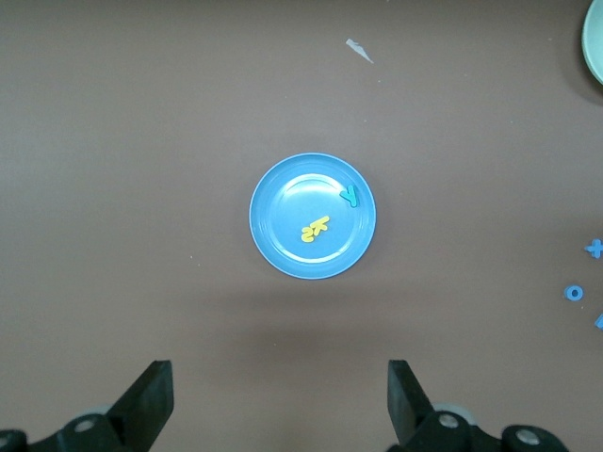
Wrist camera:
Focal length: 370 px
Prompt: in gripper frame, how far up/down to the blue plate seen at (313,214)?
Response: up 50 mm

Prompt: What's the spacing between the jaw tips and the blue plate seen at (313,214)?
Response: 435 mm

